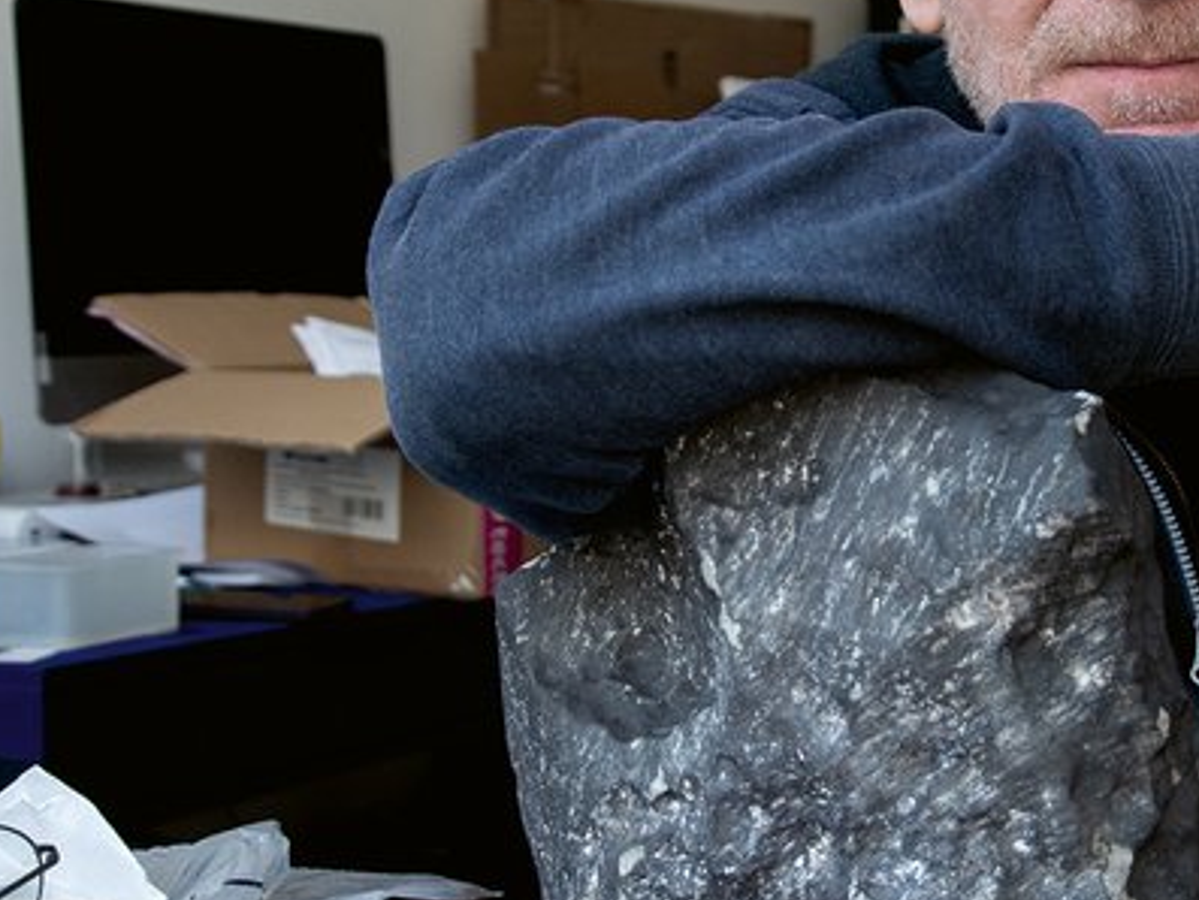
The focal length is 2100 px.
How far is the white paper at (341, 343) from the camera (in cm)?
228.3
